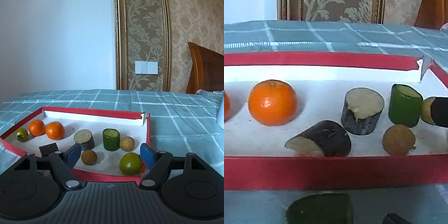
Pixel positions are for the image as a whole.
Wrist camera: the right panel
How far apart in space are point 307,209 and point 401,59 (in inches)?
10.49

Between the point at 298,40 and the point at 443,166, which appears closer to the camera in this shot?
the point at 443,166

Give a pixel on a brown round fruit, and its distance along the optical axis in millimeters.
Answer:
[400, 140], 236 millimeters

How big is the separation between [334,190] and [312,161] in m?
0.036

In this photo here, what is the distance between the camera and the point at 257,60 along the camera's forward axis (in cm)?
33.9

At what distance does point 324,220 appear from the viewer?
154mm

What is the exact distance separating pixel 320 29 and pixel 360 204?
1.538ft

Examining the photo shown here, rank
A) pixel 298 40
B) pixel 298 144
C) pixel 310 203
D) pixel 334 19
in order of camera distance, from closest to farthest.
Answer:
pixel 310 203 → pixel 298 144 → pixel 298 40 → pixel 334 19

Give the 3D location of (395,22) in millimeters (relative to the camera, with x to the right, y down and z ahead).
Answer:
(254, -375, 1176)

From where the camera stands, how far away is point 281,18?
32.70 inches

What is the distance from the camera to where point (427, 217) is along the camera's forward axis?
19.3 cm

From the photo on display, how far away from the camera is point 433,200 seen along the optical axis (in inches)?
8.18

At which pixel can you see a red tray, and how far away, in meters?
(293, 171), 0.184 meters

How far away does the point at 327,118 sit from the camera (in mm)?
288

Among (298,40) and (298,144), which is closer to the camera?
(298,144)

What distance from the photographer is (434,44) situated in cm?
60.9

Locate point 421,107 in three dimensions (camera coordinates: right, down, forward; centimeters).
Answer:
(8.6, -0.6, 28.8)

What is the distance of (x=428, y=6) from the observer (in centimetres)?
113.6

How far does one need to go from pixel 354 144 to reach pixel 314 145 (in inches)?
2.79
